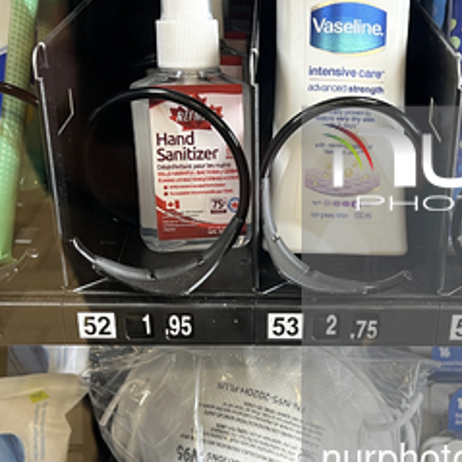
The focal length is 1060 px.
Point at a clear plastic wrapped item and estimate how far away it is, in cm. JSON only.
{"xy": [263, 435], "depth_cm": 53.8}
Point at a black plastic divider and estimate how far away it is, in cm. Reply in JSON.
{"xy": [107, 149], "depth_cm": 47.6}
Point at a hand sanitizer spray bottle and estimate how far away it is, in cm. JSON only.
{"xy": [182, 134], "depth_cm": 43.5}
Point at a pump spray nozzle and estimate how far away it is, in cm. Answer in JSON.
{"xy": [186, 12], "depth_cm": 41.8}
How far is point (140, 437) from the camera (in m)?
0.55
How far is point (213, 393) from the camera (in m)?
0.55
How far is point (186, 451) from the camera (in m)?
0.54
